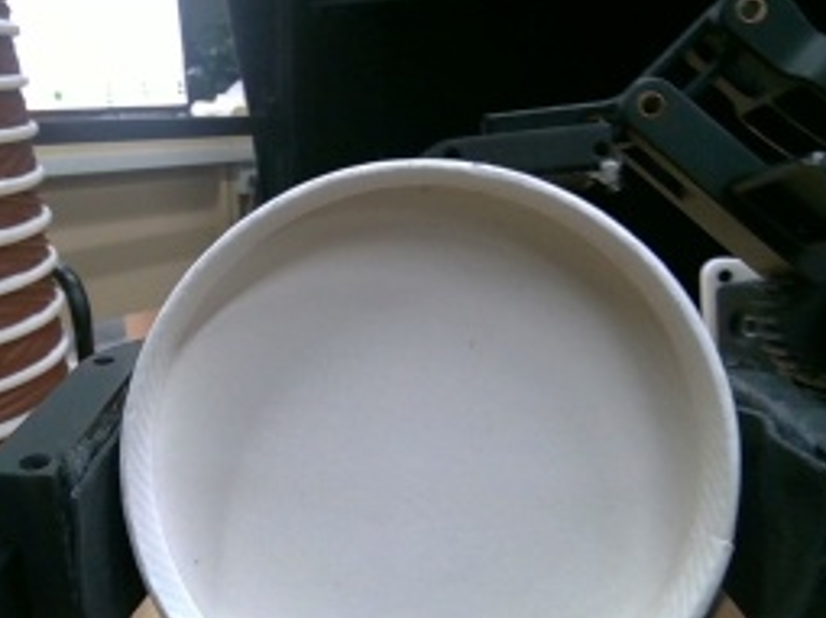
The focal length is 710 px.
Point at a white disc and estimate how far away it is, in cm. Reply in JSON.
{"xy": [432, 457], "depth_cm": 8.8}
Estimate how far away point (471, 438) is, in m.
0.087
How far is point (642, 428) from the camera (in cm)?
8.2
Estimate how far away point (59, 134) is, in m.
1.495
